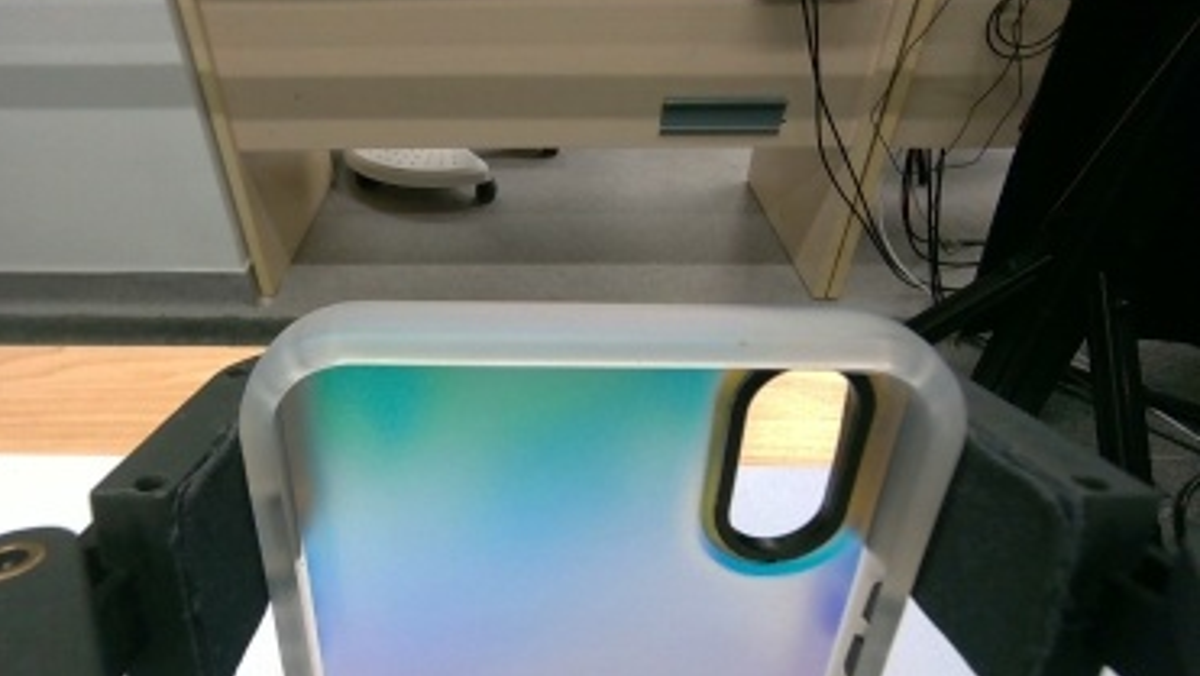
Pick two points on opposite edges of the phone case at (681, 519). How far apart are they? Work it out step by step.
Actual size ~ 7.1 cm
Edges: (257, 519), (933, 519)
Apparent size = 933 - 257 = 676 px
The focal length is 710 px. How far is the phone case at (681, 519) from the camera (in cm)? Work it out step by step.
Depth = focal length * actual size / apparent size = 710 * 7.1 / 676 = 7.5 cm
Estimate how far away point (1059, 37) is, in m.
0.89
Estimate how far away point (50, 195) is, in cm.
135.0
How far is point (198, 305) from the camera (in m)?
1.49
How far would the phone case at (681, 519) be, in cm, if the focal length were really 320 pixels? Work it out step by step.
Depth = focal length * actual size / apparent size = 320 * 7.1 / 676 = 3.4 cm
